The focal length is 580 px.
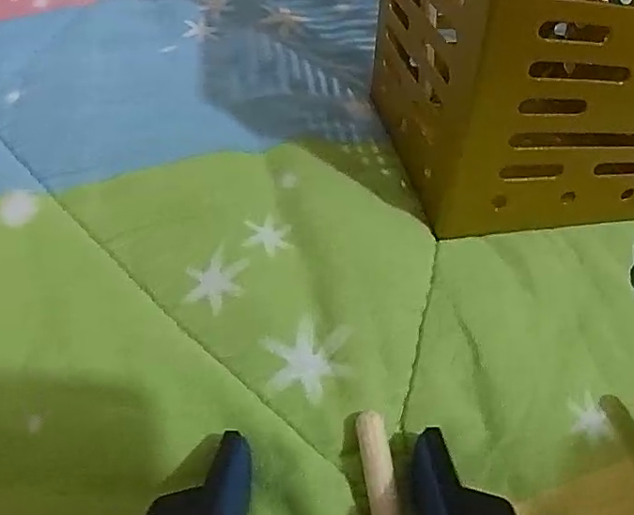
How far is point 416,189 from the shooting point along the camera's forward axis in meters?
0.166

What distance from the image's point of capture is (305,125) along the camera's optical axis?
0.589 feet

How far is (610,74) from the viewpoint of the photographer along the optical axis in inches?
4.88

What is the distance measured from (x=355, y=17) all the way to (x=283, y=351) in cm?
15.1

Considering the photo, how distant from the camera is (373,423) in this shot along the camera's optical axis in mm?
121

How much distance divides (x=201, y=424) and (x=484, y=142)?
0.093 meters

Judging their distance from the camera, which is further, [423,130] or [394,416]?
[423,130]

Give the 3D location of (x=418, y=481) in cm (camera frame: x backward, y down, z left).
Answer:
(-10.4, 4.3, -1.9)

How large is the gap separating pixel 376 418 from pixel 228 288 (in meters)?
0.049

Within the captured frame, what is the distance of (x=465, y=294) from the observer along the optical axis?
144mm

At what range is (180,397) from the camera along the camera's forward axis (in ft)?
0.410

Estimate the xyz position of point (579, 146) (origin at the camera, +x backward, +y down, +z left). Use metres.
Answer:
(-0.141, -0.031, -0.069)

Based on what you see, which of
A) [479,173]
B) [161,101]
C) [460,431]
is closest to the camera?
[460,431]

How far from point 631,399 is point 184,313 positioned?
0.368 feet

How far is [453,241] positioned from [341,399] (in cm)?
5.7

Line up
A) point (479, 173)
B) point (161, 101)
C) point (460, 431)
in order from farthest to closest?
point (161, 101), point (479, 173), point (460, 431)

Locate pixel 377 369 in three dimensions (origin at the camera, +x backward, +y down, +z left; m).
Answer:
(-0.131, 0.026, -0.014)

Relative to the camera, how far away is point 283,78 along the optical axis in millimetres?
194

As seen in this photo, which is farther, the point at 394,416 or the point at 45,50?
the point at 45,50

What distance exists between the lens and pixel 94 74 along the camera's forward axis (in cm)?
19.3

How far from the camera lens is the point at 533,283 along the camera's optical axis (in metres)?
0.147

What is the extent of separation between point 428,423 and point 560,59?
88mm

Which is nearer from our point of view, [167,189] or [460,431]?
[460,431]
